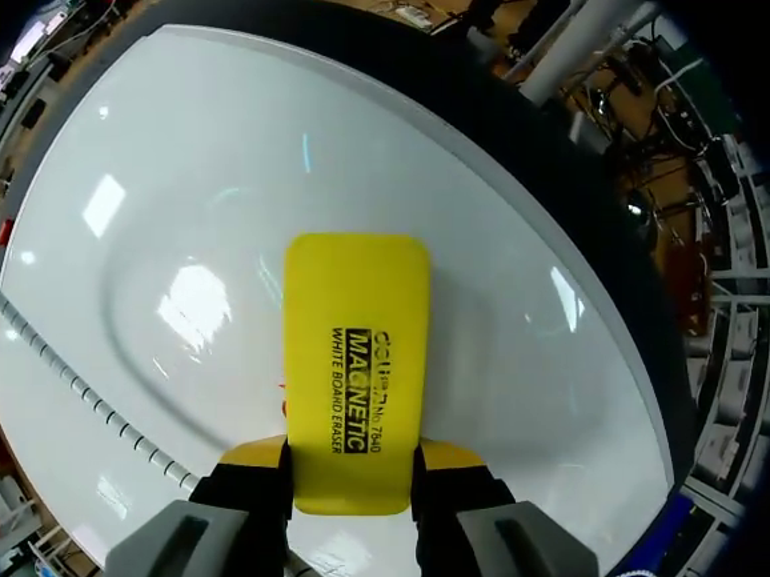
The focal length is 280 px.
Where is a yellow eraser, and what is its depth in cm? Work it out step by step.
Position in the image: (355, 301)
Endpoints: (285, 372), (422, 376)
Apparent size = √((422 - 285)² + (376 - 372)²) = 137 px
Actual size ≈ 4.3 cm
Distance from the camera = focal length · actual size / apparent size = 280 · 4.3 / 137 = 8.8 cm
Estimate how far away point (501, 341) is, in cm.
11.9
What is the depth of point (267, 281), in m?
0.121
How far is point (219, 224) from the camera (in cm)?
12.0
